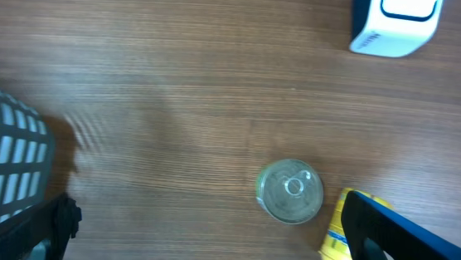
In this image, is the can at 289,193 less than 20 inches from the tips of the fingers? True or false? true
In this image, is the yellow container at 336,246 less than 7 inches from the tips of the fingers? True or false? false
